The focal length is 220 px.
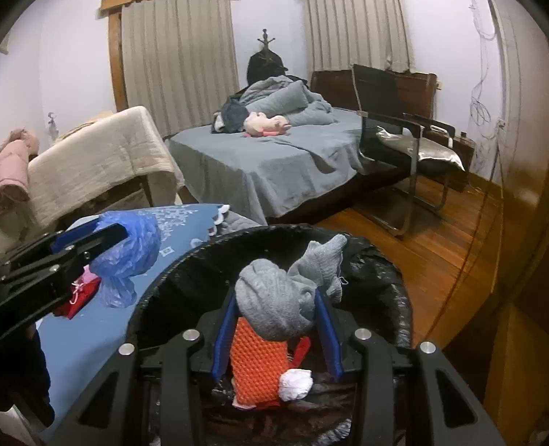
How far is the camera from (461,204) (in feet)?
4.422

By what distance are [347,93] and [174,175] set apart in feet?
8.348

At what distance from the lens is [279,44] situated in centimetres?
254.9

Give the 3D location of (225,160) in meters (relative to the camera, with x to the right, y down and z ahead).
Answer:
(-0.238, -0.303, 1.042)

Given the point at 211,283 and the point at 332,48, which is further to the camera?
the point at 332,48

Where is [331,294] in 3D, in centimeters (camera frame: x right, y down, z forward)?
(3.5, 4.4, 13.0)

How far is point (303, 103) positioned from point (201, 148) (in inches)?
33.66

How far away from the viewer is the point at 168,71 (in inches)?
79.62

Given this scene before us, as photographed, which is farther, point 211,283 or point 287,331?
point 211,283

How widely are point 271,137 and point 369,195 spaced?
0.803 meters

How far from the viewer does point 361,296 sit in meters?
0.253

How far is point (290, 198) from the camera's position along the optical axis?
3.461 ft

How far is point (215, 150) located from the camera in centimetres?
117.1

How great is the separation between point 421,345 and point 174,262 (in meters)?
0.337

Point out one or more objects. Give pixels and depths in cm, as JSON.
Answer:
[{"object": "white wad", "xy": [294, 385], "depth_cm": 26.2}, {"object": "balled grey sock", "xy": [280, 300], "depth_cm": 9.4}, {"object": "bin", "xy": [385, 278], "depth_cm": 23.3}]

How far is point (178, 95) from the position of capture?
7.353 feet

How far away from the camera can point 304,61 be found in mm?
2668

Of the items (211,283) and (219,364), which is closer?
(219,364)
